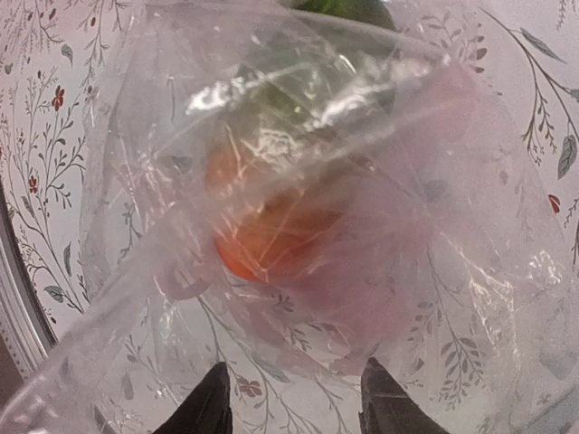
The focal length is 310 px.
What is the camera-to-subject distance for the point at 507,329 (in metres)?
0.120

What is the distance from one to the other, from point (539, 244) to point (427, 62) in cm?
10.0

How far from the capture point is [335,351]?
0.144 meters

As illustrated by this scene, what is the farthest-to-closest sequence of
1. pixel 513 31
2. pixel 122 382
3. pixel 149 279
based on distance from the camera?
pixel 122 382 → pixel 149 279 → pixel 513 31

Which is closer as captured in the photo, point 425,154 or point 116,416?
point 425,154

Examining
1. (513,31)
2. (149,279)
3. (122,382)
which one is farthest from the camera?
(122,382)

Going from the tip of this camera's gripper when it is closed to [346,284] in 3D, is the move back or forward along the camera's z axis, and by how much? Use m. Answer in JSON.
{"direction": "forward", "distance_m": 0.045}

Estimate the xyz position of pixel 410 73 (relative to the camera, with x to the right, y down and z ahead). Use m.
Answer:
(0.053, -0.063, 0.120)

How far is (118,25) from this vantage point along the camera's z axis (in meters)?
0.158

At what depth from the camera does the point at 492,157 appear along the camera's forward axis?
0.378 feet

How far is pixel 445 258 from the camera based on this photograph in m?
0.126

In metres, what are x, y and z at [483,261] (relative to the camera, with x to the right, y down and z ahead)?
(0.088, 0.021, 0.121)

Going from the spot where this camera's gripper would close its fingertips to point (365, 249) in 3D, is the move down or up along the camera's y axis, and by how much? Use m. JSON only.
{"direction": "up", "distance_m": 0.038}

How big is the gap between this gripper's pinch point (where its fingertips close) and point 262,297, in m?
0.059

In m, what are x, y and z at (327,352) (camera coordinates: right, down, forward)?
(0.018, 0.069, 0.146)

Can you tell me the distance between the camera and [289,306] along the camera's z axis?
0.146 meters

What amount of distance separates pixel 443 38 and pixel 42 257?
31.9 centimetres

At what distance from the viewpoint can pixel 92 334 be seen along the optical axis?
0.189 meters

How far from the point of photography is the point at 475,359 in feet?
0.414

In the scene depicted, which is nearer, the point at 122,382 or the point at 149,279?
the point at 149,279

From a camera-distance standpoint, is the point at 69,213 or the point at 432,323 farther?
the point at 69,213

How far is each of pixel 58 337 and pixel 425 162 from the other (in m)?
0.316

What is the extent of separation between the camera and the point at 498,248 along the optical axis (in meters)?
0.119

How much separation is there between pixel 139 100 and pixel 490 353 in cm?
23.8

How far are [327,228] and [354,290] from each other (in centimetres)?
3.2

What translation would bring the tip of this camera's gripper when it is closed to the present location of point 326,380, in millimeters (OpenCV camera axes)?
(18, 35, 55)

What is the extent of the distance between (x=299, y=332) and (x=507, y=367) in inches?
4.54
